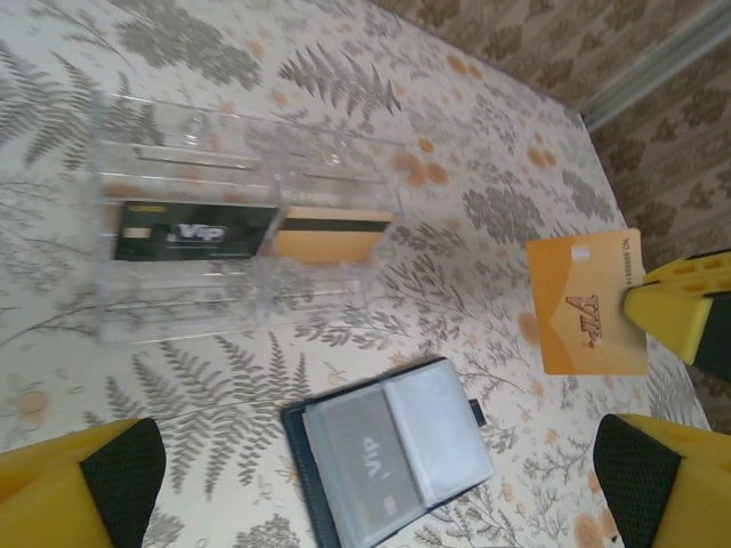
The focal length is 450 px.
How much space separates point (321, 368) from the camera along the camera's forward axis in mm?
330

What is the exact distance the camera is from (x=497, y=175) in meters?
0.584

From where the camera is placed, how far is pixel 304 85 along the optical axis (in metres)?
0.448

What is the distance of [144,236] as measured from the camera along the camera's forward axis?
0.804ft

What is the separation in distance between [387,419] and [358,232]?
13.9cm

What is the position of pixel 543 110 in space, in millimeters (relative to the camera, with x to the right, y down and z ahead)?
(299, -283, 760)

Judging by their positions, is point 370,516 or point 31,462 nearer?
point 31,462

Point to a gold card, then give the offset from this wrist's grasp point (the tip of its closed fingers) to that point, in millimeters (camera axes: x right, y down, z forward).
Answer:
(334,234), offset (-27, -63, 220)

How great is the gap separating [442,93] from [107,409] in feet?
1.740

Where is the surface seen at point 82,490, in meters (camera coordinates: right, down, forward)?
(-0.046, 0.035, 0.070)

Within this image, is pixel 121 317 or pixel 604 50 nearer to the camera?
pixel 121 317

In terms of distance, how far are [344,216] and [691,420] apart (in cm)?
59.9

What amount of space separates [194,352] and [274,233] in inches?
3.62

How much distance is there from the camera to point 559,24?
706 mm

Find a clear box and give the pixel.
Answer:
(246,228)

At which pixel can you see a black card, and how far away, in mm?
(189, 232), 257 mm

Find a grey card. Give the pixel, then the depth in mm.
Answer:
(366, 457), 307 mm

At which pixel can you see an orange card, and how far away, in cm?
(586,306), 23.8 cm

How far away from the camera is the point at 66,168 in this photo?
0.286 metres

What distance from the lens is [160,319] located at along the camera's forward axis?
28.1cm

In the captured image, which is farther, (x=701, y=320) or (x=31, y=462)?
(x=701, y=320)

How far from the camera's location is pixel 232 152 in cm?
36.4
